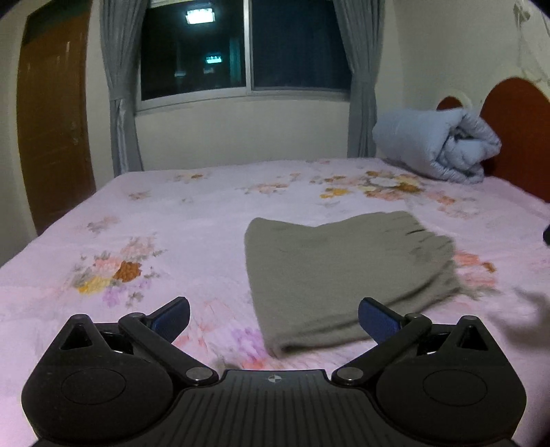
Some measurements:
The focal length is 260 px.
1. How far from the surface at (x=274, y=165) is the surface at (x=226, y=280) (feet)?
2.8 feet
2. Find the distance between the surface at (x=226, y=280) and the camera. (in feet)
1.2 feet
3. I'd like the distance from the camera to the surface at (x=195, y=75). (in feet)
4.8 feet
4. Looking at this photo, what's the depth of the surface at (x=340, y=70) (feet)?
5.2 feet
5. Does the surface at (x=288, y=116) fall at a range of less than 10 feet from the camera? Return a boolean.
True
